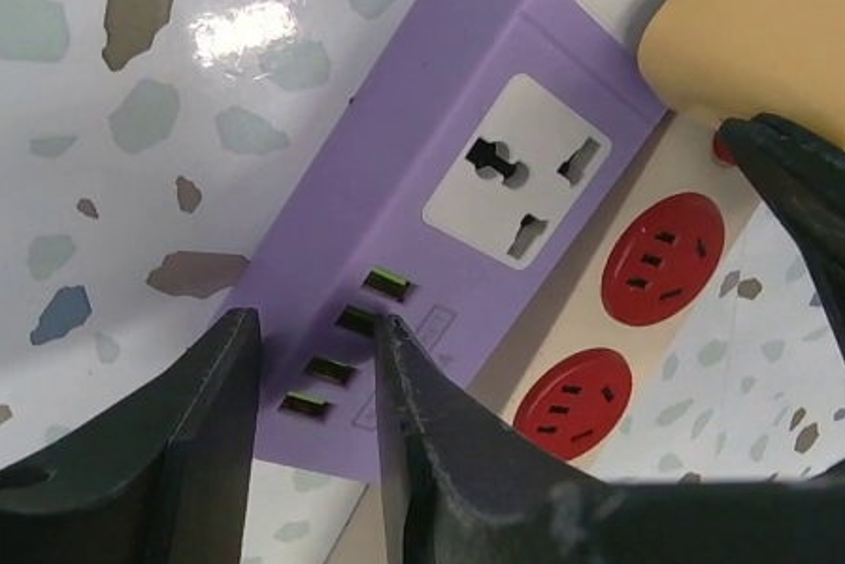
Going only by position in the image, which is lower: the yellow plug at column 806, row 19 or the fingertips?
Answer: The fingertips are lower in the image.
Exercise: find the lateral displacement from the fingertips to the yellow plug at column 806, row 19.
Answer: It comes to 7.7 centimetres to the right.
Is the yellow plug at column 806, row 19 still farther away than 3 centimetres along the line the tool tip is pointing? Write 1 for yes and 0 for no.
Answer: 0
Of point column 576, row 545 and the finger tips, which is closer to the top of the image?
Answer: The finger tips are nearer the top of the image than point column 576, row 545.
